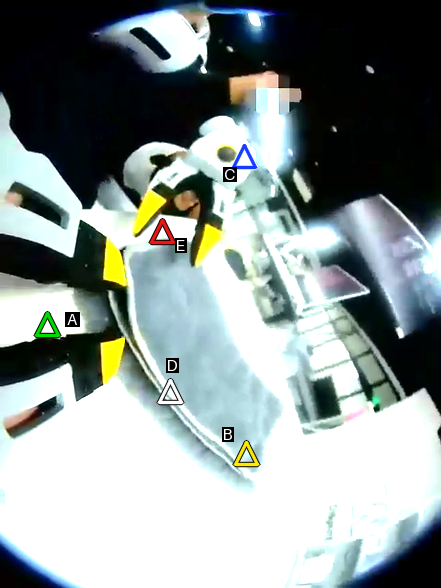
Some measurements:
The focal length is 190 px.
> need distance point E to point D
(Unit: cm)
21.4
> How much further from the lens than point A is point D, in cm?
5.4
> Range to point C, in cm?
16.5
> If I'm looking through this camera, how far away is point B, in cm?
18.4
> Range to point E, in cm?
25.9
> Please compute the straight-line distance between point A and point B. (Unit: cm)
24.0
